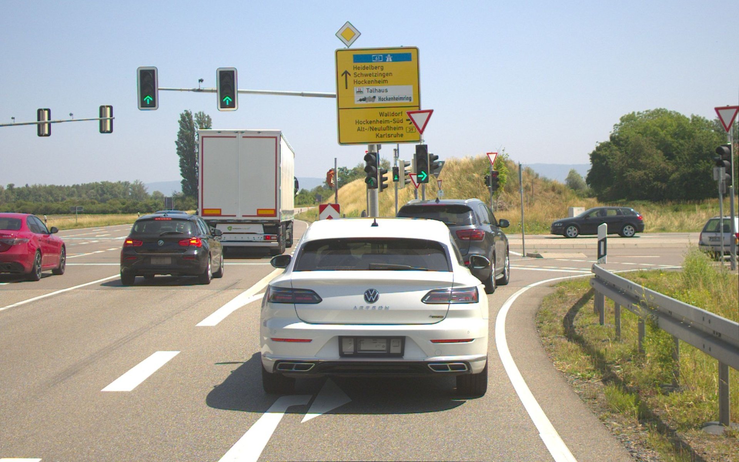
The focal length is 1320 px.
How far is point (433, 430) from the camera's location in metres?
9.17

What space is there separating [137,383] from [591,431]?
14.0 feet

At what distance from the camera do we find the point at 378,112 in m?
41.6

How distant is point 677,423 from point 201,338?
7016mm

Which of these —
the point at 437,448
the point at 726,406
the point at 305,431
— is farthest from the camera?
the point at 726,406

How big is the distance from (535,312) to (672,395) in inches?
320

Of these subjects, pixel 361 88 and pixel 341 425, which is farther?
pixel 361 88

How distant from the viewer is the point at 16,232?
88.1 ft

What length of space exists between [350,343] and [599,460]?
2211mm

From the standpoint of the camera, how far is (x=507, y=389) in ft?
36.7

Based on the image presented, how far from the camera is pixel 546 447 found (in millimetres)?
8416

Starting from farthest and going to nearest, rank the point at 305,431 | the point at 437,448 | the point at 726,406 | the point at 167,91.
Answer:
the point at 167,91 → the point at 726,406 → the point at 305,431 → the point at 437,448

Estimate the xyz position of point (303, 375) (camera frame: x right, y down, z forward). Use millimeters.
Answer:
(-462, 1088, 9668)

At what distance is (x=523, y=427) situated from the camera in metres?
9.35

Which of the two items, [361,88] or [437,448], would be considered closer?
[437,448]

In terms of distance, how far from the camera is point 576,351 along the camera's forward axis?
46.2 ft

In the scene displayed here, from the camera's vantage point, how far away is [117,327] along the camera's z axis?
1704 cm

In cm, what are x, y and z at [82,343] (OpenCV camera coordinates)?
(-326, 133, 1514)

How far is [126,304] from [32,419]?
436 inches

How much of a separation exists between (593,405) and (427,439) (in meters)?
2.13

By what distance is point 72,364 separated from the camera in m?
12.9

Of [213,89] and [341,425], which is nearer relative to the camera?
[341,425]

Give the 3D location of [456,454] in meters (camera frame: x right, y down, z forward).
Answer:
(0.57, 1.43, 8.32)
